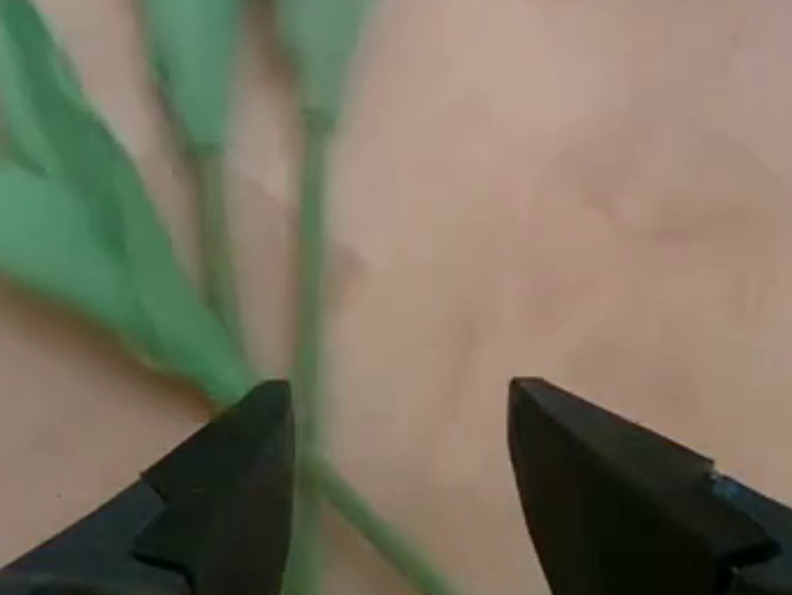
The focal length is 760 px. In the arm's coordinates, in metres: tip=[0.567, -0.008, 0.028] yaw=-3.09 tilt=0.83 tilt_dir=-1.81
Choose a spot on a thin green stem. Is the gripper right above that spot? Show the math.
Thin green stem: pixel (307, 307)
Where the gripper would land: (343, 457)
Error right in the image ~ -0.008 m
Error up in the image ~ 0.026 m
Image right, in the arm's axes = (cos(yaw), sin(yaw)) = (cos(-3.09), sin(-3.09)) = (-0.999, -0.052)
Image up, in the arm's axes = (-sin(yaw), cos(yaw)) = (0.052, -0.999)
Move = error right * image right + error up * image up = -0.008 * (-0.999, -0.052) + 0.026 * (0.052, -0.999) = (0.009, -0.026) m
New position = tip + move = (0.567, -0.008) + (0.009, -0.026) = (0.576, -0.034) m
Distance to move = sqrt(0.009**2 + (-0.026)**2) = 0.028 m
Lined up (within 0.02 m)? 0.028 >= 0.02, so no
